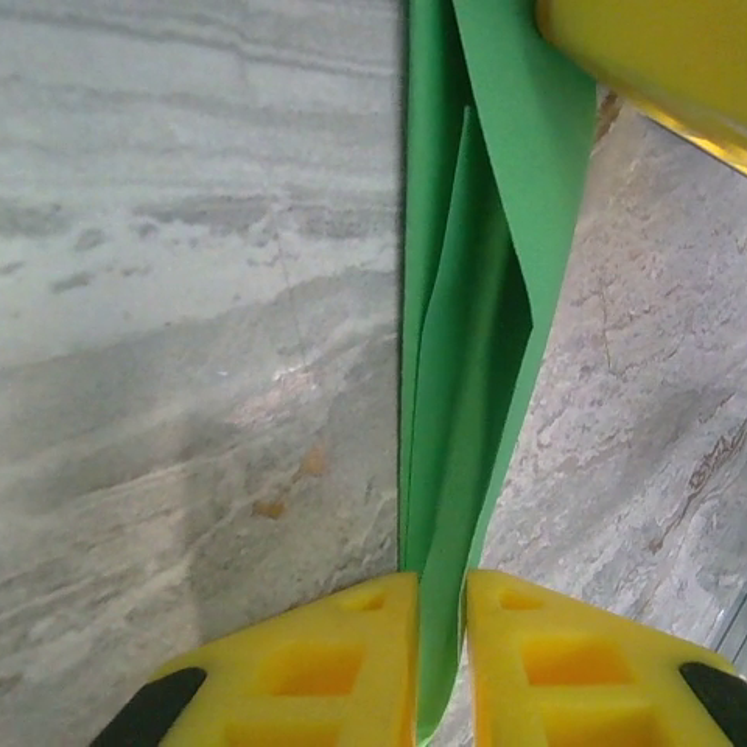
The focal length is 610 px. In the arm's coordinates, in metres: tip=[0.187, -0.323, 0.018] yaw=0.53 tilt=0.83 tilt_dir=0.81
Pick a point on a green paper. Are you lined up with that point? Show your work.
Green paper: pixel (500, 108)
Where the gripper would land if it went straight down: (409, 588)
Offset right in the picture ≈ 0.013 m
Offset up in the picture ≈ 0.072 m
Picture right, in the arm's axes = (cos(yaw), sin(yaw)) = (cos(0.53), sin(0.53)) = (0.863, 0.506)
Picture up, in the arm's axes = (-sin(yaw), cos(yaw)) = (-0.506, 0.863)
Move = offset right × picture right + offset up × picture up = 0.013 × (0.863, 0.506) + 0.072 × (-0.506, 0.863) = (-0.025, 0.069) m
New position = tip + move = (0.187, -0.323) + (-0.025, 0.069) = (0.162, -0.254) m
Length of the move = √((-0.025)² + 0.069²) = 0.073 m
Lined up (within 0.02 m)? 0.073 ≥ 0.02, so no
